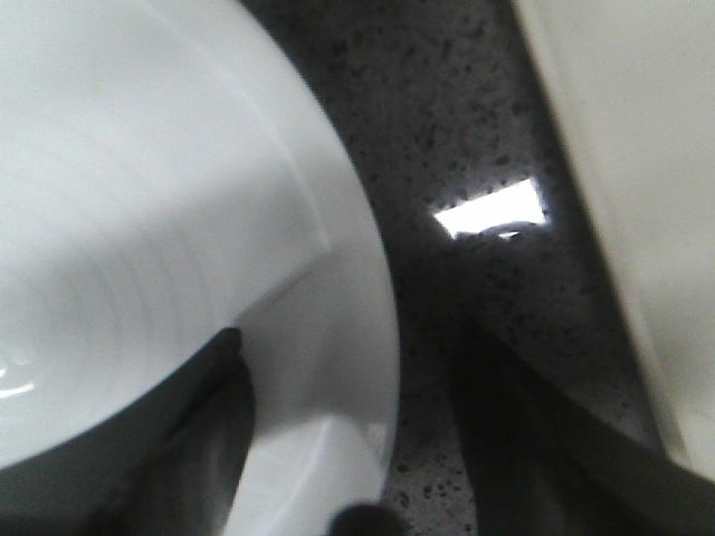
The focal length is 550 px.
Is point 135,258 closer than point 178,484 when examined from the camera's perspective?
No

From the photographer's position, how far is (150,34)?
10.7cm

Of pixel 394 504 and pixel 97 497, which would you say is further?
pixel 394 504

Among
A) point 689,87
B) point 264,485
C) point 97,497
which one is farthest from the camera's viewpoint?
point 264,485

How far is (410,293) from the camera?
0.118 meters

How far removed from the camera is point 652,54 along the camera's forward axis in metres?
0.104

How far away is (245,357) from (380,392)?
3.0 centimetres

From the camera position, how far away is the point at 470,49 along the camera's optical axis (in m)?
0.108

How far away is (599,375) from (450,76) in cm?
7.1

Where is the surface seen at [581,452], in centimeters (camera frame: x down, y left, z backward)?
(2.9, -3.1, -7.6)

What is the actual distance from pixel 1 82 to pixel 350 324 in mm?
86

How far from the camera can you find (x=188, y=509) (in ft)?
0.275

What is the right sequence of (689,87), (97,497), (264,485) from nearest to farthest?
1. (97,497)
2. (689,87)
3. (264,485)

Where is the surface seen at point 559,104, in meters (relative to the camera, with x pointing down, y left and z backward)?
(-0.027, -0.039, -0.108)

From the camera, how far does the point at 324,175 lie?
4.42 inches

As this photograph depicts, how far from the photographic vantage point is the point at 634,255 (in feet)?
0.367

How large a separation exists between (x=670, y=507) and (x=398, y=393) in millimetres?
64

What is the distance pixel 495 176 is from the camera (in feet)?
0.367

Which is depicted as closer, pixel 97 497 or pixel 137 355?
pixel 97 497

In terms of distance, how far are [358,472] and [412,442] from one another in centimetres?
1.4

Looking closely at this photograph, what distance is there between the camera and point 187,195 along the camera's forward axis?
0.114m

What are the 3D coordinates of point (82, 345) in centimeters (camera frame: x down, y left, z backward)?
(2.3, 6.1, -12.3)

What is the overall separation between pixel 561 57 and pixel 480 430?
7.3 centimetres
